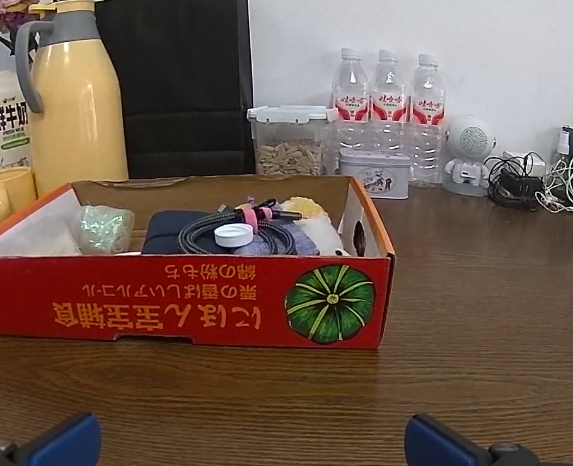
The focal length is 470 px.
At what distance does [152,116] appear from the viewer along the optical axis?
2.312 ft

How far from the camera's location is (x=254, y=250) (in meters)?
0.36

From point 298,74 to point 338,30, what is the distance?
0.10 metres

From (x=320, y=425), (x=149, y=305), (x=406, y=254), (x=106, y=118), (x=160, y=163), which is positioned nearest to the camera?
(x=320, y=425)

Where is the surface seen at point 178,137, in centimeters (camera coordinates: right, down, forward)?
(-16.6, -15.3, 71.1)

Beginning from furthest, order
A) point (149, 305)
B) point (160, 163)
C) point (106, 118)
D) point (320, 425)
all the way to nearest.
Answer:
point (160, 163), point (106, 118), point (149, 305), point (320, 425)

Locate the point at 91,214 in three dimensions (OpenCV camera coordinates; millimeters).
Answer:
(-190, -22, 433)

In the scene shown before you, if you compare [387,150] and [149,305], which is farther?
[387,150]

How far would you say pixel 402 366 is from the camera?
30.3 centimetres

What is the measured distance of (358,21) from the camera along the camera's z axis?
2.409ft

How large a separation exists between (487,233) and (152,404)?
47.0cm

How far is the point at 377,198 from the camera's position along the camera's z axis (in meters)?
0.69

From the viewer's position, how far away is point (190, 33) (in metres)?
0.66

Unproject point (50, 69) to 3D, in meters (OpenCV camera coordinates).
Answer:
(-0.306, -0.230, 0.545)

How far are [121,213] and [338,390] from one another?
28.6 centimetres

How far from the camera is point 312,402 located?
267 mm

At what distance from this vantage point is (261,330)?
0.31 meters

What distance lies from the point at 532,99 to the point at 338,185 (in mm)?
500

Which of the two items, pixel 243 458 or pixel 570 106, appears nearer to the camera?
pixel 243 458

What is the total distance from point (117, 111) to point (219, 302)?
432 millimetres

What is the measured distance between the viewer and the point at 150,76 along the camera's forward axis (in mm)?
689

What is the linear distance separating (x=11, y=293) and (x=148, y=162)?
45.0 cm

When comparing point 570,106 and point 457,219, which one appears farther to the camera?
point 570,106
